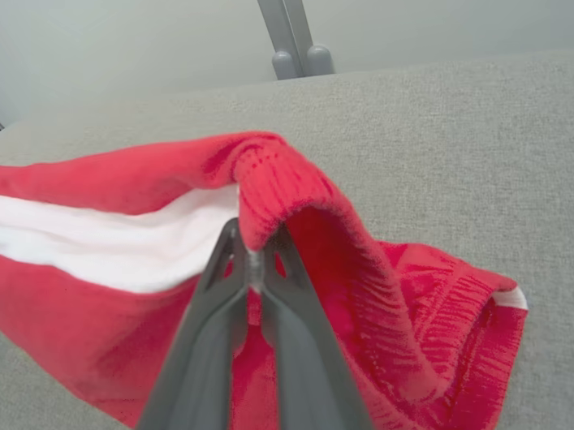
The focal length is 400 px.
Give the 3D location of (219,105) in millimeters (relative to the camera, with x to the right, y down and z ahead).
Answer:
(-72, -117, 424)

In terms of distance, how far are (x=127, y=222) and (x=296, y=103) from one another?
27.7 centimetres

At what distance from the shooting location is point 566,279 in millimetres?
218

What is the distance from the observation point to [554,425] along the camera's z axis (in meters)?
0.18

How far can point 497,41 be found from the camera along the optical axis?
60.4 centimetres

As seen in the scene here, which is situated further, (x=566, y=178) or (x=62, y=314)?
(x=566, y=178)

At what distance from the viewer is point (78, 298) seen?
0.14 metres

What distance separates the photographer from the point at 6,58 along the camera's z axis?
92.6 centimetres

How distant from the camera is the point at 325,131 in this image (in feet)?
1.12

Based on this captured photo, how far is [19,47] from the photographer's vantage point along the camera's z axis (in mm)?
884

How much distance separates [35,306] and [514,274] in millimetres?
232

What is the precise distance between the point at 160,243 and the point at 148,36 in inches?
30.21

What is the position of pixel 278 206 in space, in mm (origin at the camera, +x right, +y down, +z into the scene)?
(-2, -2, 93)

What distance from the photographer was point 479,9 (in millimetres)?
575

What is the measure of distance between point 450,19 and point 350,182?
442mm

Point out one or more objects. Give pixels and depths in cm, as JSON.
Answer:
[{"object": "garment", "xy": [59, 295], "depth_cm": 14.7}]

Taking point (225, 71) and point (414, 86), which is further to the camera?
point (225, 71)

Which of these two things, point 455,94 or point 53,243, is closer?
point 53,243
